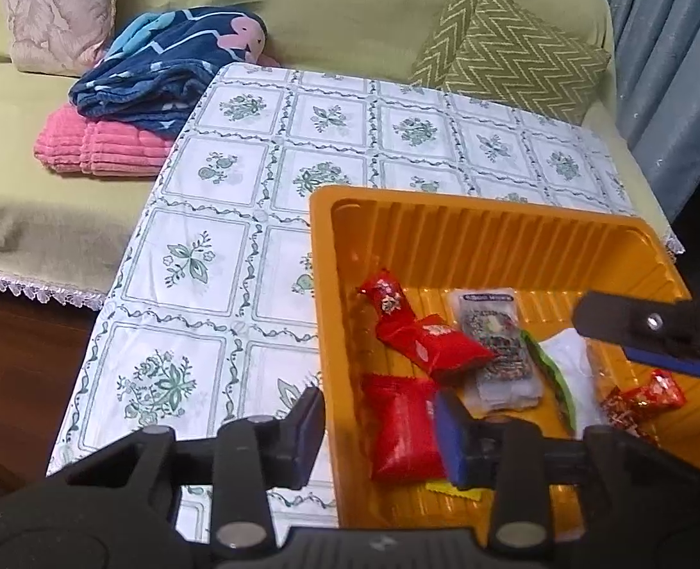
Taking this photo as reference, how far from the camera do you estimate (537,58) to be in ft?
3.020

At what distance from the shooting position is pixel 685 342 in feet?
0.394

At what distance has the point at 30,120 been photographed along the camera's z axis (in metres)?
0.919

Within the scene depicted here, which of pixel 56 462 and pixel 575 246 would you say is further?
pixel 575 246

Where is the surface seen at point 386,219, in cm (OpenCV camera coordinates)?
(2.2, -4.1, 29.8)

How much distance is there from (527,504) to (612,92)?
1329 millimetres

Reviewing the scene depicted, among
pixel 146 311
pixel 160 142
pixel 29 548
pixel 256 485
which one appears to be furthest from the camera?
pixel 160 142

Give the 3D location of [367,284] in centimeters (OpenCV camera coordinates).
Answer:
(1.1, 0.0, 31.4)

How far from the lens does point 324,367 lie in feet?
0.691

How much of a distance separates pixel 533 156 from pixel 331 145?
0.225 meters

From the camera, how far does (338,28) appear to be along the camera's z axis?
1057 mm

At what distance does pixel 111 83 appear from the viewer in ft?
2.484

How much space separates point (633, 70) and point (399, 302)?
3.695 ft

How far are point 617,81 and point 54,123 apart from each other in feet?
4.478

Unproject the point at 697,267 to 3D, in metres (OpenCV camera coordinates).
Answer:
(1.043, -0.051, 1.163)

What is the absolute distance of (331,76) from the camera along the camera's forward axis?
51.0 centimetres

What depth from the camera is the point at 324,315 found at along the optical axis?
0.228m

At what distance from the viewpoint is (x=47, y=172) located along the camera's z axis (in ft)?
2.734

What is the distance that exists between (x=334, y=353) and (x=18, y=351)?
1.156 metres

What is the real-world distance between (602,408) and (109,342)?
1.030 ft

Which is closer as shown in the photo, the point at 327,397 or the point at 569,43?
the point at 327,397

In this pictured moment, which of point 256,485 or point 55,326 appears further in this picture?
point 55,326

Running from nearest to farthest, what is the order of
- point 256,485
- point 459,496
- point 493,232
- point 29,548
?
1. point 29,548
2. point 256,485
3. point 459,496
4. point 493,232
